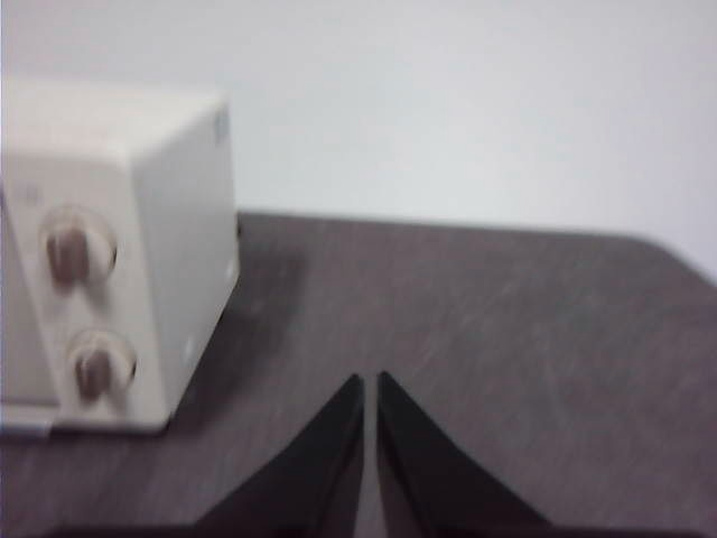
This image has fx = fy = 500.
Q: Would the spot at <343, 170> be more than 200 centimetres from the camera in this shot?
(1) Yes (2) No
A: (2) No
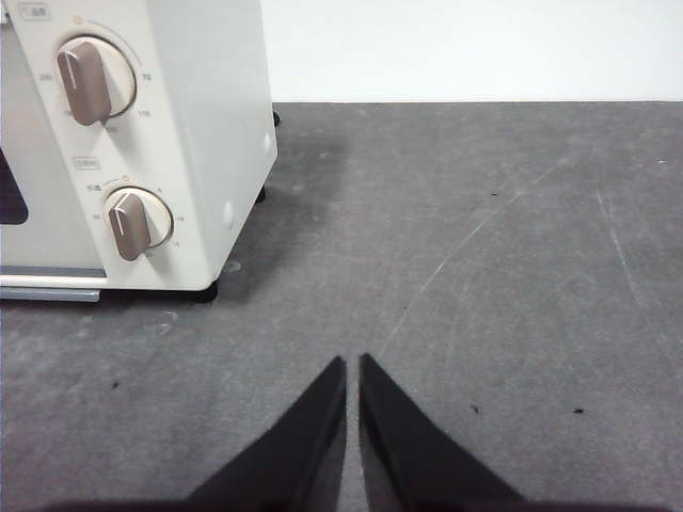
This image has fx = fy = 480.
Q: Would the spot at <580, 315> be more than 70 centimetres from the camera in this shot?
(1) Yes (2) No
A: (2) No
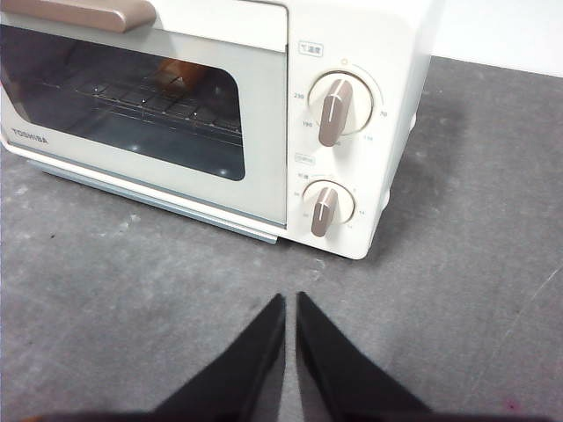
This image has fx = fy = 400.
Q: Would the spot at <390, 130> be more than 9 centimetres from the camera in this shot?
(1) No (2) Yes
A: (2) Yes
